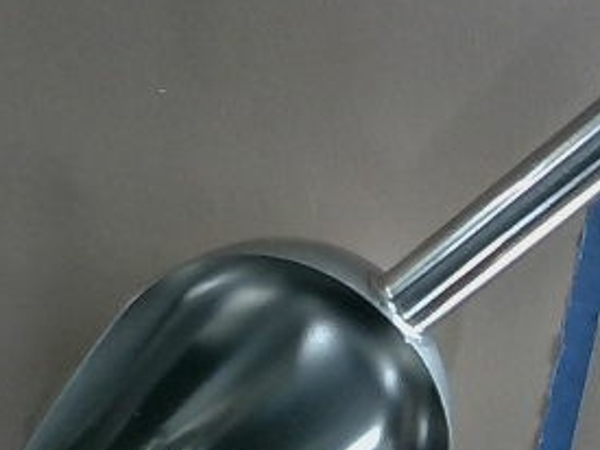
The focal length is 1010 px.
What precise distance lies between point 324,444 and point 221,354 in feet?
0.124

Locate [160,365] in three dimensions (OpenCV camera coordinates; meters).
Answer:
(-0.038, 0.038, 0.282)

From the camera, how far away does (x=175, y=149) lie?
301 mm

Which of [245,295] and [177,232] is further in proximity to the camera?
[177,232]

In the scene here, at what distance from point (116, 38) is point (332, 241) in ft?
0.284

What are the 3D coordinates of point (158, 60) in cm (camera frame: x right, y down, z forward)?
(-4.1, -4.8, 29.7)

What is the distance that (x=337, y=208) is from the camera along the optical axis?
0.977 ft

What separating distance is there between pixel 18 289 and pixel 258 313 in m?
0.086

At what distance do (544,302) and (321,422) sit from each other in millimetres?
74

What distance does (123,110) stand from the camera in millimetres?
301

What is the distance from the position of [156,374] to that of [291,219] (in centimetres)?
5.9

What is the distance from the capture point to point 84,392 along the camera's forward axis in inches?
11.23

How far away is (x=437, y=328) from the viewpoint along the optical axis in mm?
300

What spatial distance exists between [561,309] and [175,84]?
0.430 ft

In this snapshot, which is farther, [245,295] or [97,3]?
[97,3]

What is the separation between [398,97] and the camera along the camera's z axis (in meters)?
0.288

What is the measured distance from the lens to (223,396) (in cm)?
28.3

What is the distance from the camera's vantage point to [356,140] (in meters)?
0.293

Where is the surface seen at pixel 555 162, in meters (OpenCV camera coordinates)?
(0.061, -0.015, 0.235)

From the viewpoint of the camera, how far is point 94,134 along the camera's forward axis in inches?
11.97

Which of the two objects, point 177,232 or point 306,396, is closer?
point 306,396
